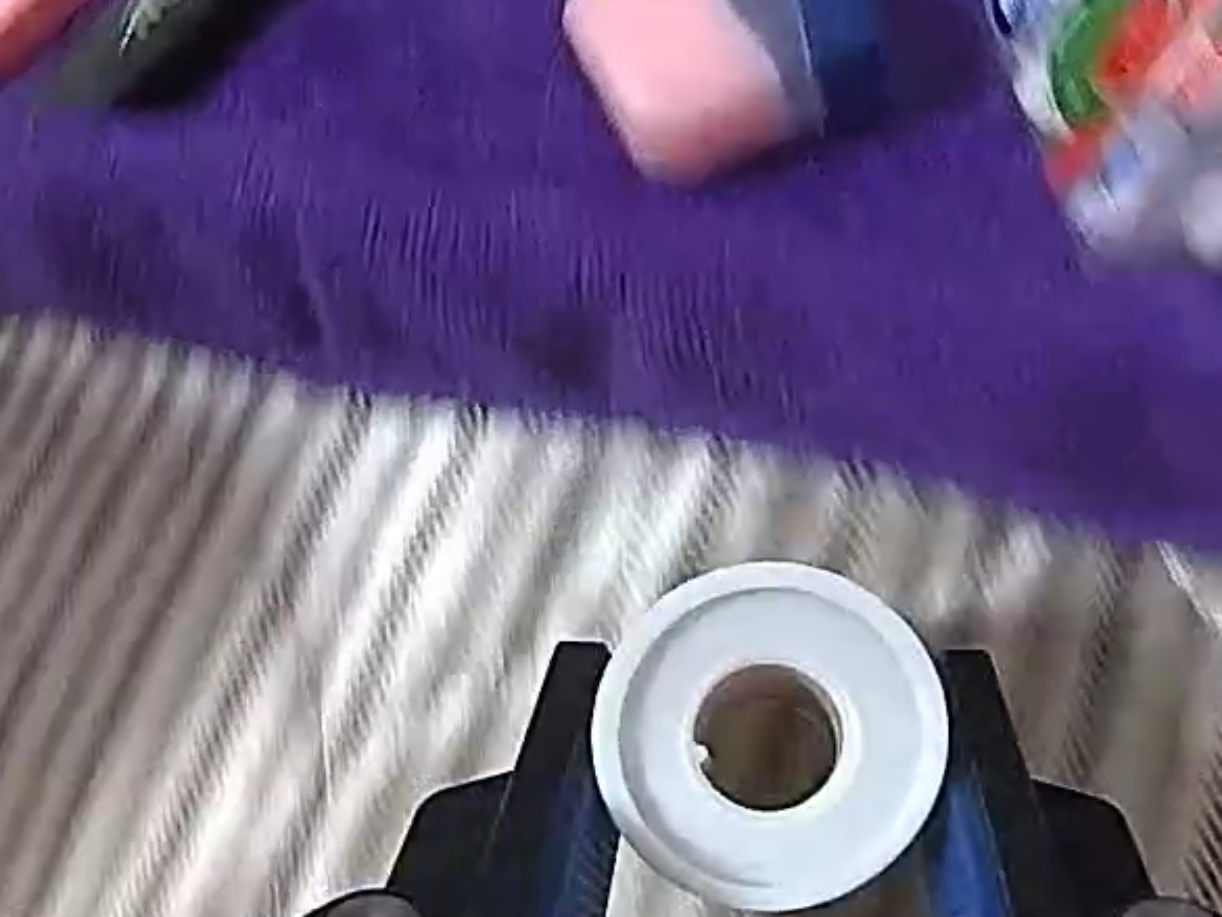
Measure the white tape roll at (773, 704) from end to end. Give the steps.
Physical span ≈ 2.8 cm
Edges: (612, 657), (928, 815)
Span in the image = sqrt((928 - 612)^2 + (815 - 657)^2) = 353 px
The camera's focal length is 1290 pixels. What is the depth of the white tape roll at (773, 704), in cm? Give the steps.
Depth = focal length * physical span / span in the image = 1290 * 2.8 / 353 = 10.2 cm
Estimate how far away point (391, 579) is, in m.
0.146
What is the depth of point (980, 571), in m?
0.140
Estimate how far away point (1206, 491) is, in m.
0.121
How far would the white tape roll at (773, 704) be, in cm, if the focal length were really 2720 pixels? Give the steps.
Depth = focal length * physical span / span in the image = 2720 * 2.8 / 353 = 21.6 cm
